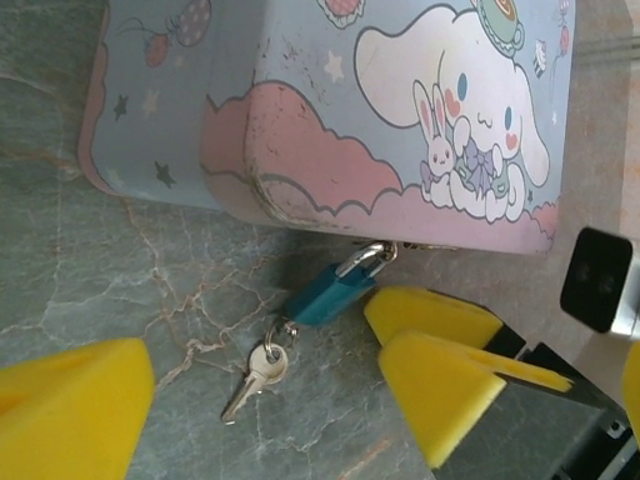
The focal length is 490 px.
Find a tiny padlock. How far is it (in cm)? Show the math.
Position in the image: (340, 285)
Edge pixels: (329, 267), (355, 299)
Size in the image = sqrt((355 - 329)^2 + (299 - 267)^2) = 41 px
Actual size ≈ 1.5 cm
Distance = focal length * actual size / size in the image = 490 * 1.5 / 41 = 17.9 cm
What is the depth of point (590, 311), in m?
0.211
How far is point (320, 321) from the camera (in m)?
0.184
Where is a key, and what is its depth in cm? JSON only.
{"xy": [265, 373], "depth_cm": 18.2}
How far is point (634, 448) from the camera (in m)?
0.160
